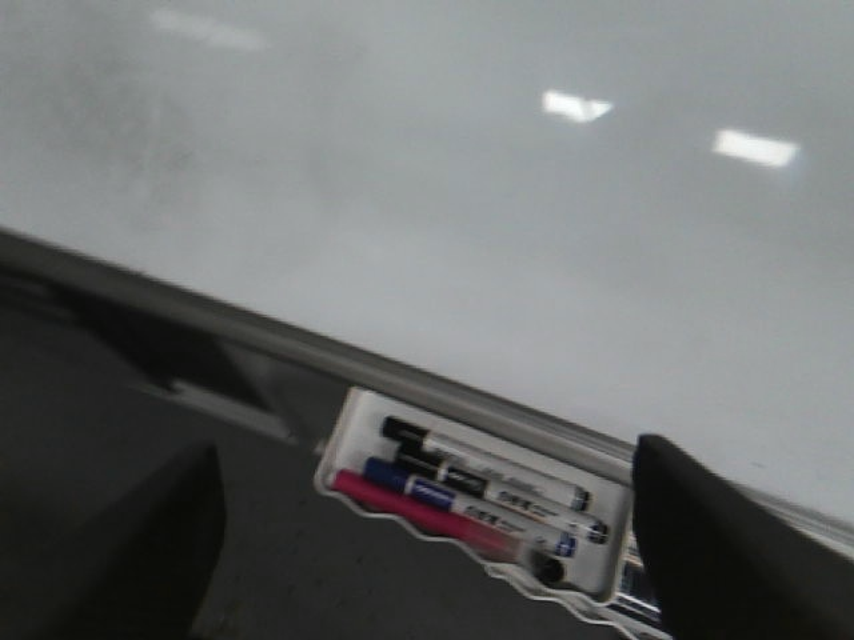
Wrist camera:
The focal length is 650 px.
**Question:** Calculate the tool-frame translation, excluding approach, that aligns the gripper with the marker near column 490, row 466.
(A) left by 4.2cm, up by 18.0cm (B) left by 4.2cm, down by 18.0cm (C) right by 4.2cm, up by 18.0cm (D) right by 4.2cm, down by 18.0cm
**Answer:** D

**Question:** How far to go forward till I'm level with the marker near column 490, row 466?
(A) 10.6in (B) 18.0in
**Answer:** A

